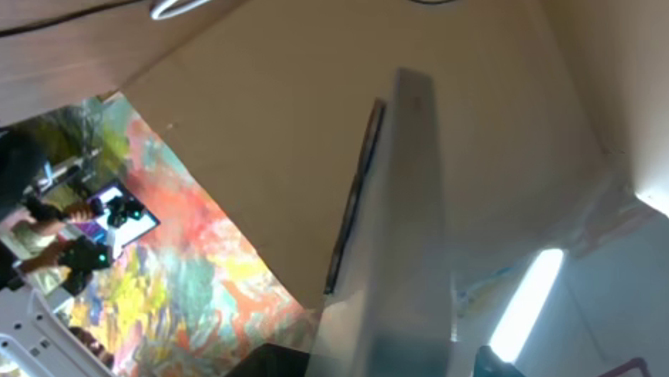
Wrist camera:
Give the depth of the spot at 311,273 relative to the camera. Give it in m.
1.08
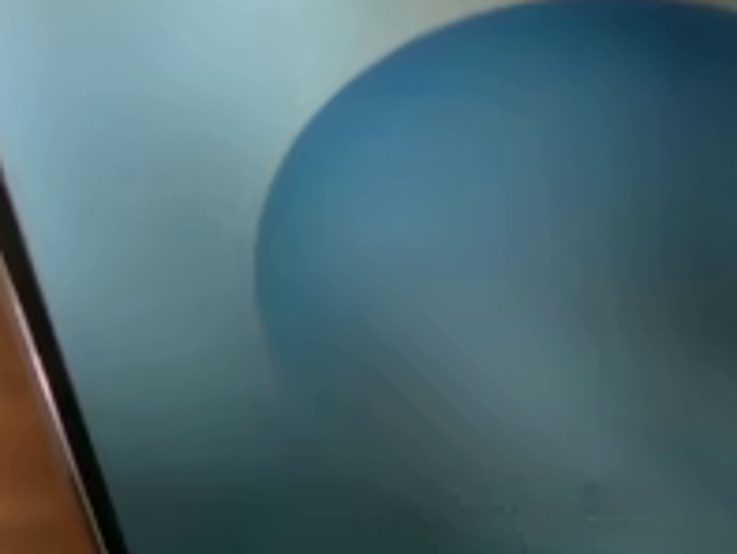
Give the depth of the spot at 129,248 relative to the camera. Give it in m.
0.07
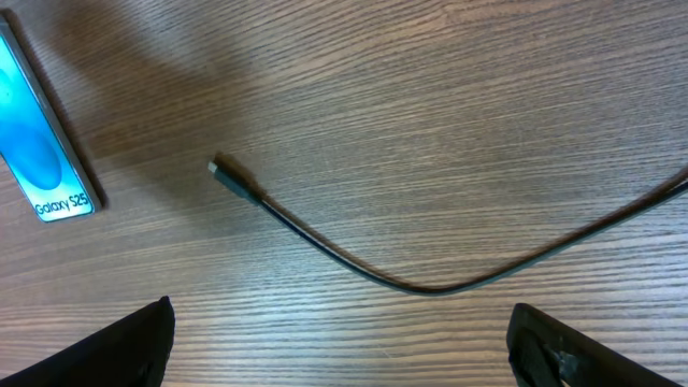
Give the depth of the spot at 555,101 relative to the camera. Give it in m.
0.16
